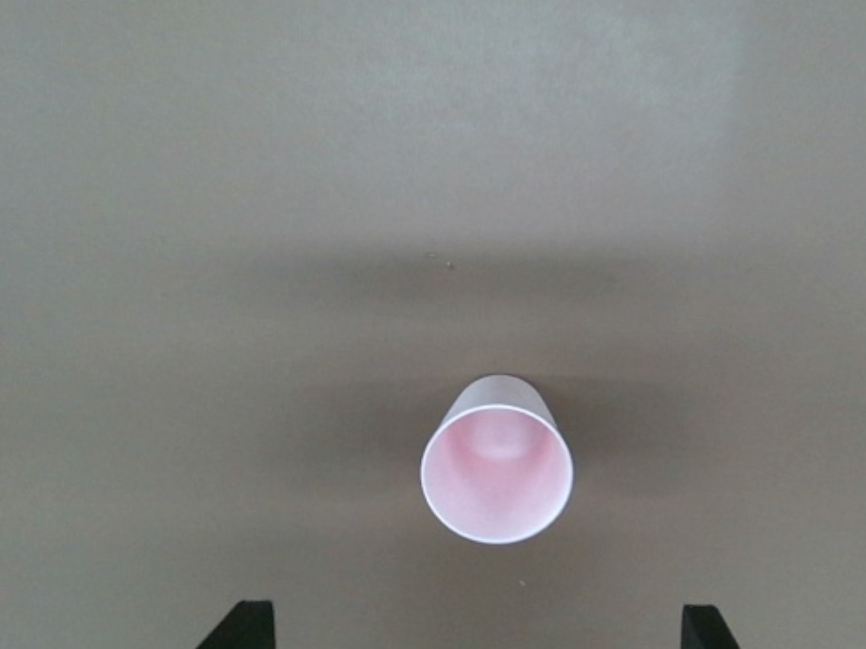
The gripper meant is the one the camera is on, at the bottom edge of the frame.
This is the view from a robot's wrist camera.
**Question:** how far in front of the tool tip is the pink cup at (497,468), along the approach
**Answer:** 0.249 meters

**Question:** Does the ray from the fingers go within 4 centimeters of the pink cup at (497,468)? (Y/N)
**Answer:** Y

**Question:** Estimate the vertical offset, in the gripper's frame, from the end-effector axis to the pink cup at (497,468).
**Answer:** down: 0.025 meters

